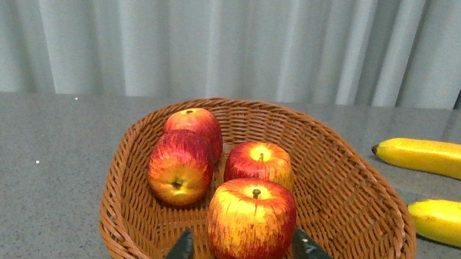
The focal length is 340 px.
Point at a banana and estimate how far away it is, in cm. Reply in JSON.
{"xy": [445, 158], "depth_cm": 42.1}
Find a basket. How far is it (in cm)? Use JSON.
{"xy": [350, 208], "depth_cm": 30.6}
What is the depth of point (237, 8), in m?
0.599
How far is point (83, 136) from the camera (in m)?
0.501
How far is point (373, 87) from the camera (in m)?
0.673
